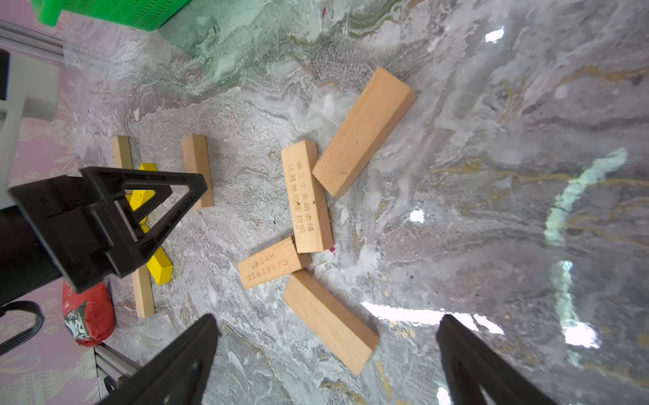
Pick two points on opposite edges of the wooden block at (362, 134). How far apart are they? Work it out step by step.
True span ≈ 2.7 cm
Edge pixels: (343, 121), (379, 147)
Span in pixels = √((379 − 343)² + (147 − 121)²) = 44 px
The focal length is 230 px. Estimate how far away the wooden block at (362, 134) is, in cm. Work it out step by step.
Distance = focal length × true span ÷ span in pixels = 230 × 2.7 ÷ 44 = 14.1 cm
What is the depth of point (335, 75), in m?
0.16
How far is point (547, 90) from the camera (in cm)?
10.3
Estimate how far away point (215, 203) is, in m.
0.25
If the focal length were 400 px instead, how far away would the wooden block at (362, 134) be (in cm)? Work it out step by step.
Distance = focal length × true span ÷ span in pixels = 400 × 2.7 ÷ 44 = 24.5 cm
